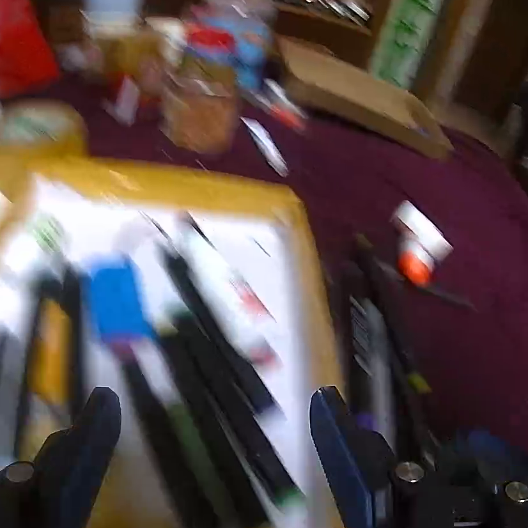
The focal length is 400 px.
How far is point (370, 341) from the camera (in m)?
0.28
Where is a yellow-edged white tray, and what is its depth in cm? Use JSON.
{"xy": [318, 321], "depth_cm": 24.1}
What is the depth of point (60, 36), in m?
1.10
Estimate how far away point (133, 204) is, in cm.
32.3
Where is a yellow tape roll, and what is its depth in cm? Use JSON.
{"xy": [30, 142], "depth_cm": 30.9}
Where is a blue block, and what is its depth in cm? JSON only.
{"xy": [119, 302], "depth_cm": 24.3}
